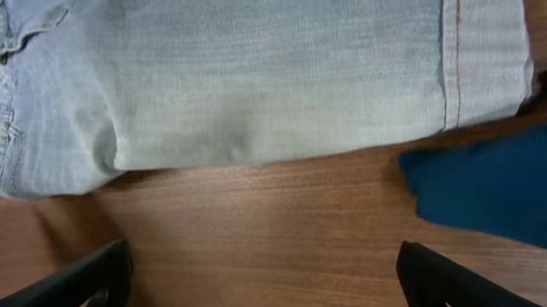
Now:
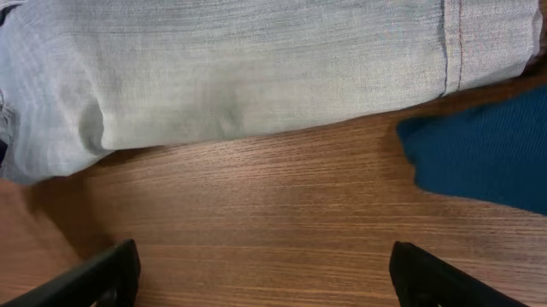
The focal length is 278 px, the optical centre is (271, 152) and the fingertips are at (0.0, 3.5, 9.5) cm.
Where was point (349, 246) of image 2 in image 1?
[352, 273]
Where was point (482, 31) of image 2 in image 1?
[478, 75]
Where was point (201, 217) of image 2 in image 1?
[206, 239]
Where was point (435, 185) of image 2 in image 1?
[437, 214]
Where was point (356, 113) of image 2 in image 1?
[360, 145]
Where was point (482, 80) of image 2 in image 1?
[479, 119]
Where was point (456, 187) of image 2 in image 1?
[458, 216]
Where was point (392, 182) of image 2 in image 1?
[394, 210]
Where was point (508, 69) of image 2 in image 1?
[503, 110]
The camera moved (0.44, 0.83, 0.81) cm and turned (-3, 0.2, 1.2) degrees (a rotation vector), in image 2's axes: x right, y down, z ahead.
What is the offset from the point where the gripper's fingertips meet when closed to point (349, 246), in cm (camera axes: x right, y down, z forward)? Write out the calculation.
Match in image 1: (352, 273)
Lens distortion: small
Corrected for the turn = (352, 273) rotated by (3, -0.2, -1.2) degrees = (352, 254)
Shift in y = 254 - 246 = 8 px, too small to triangulate
Estimated depth ≈ 18.9 cm
Right of the camera = (x - centre x) * depth / focal length = (349 - 271) * 18.9 / 278 = 5.3 cm
Down from the camera = (y - centre y) * depth / focal length = (246 - 152) * 18.9 / 278 = 6.4 cm
Offset = (right, down, depth) - fingertips = (5.3, 6.4, 18.9) - (0.0, 3.5, 9.5) = (5.3, 2.9, 9.4) cm
Between the fingers? no
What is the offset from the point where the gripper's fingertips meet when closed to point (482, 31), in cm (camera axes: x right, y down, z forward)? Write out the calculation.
Match in image 1: (478, 75)
Lens distortion: small
Corrected for the turn = (478, 75) rotated by (3, -0.2, -1.2) degrees = (478, 55)
Shift in y = 55 - 31 = 24 px
Pixels from centre = 55 - 152 = -97 px
Depth = (focal length * move down - pixels from centre * move ahead) / shift = (278 * 0.83 - (-97) * 0.81) / 24 = (230.74 - (-78.57)) / 24 = 309.31 / 24 = 12.9 cm
Right of the camera = (x - centre x) * depth / focal length = (482 - 271) * 12.9 / 278 = 9.8 cm
Down from the camera = (y - centre y) * depth / focal length = (31 - 152) * 12.9 / 278 = -5.6 cm
Offset = (right, down, depth) - fingertips = (9.8, -5.6, 12.9) - (0.0, 3.5, 9.5) = (9.8, -9.1, 3.4) cm
Between the fingers? no
